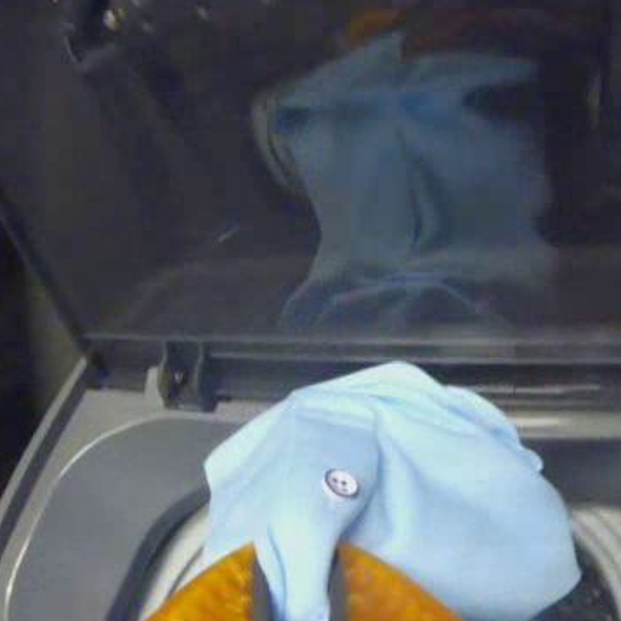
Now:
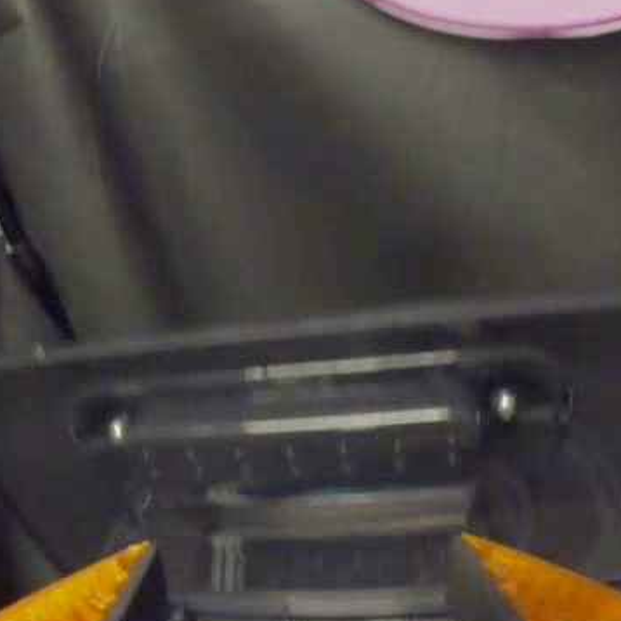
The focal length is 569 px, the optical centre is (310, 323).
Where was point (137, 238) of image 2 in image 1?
out of view
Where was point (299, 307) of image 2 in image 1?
hidden
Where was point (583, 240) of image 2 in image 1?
out of view
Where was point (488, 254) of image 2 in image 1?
out of view
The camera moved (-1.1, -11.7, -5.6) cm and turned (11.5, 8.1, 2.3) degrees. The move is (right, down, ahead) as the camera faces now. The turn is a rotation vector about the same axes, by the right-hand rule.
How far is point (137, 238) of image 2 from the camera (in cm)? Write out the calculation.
Match in image 1: out of view, so can't triangulate
Depth ≈ 39.2 cm
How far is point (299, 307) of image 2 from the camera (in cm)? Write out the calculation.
Match in image 1: hidden, so can't triangulate
Depth ≈ 43.6 cm
